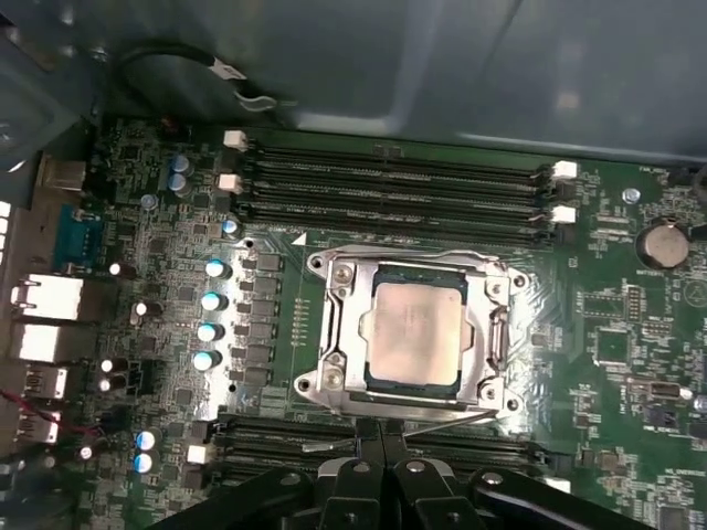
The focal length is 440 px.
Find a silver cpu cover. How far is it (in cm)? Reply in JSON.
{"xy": [413, 345], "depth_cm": 19.2}
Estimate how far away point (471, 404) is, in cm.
19.2
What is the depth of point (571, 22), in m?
0.12
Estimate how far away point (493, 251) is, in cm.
20.4
